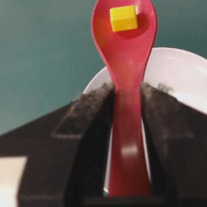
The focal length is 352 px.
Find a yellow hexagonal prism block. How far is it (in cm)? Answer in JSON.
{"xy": [122, 18], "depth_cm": 17.9}
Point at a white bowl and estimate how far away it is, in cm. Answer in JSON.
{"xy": [194, 82], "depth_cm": 34.9}
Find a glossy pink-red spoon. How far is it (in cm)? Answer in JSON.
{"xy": [123, 49], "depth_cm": 17.8}
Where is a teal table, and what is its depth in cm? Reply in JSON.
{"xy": [15, 28], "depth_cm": 48.1}
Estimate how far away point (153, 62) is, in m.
0.351
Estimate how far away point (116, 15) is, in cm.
18.0
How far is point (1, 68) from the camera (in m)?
0.448
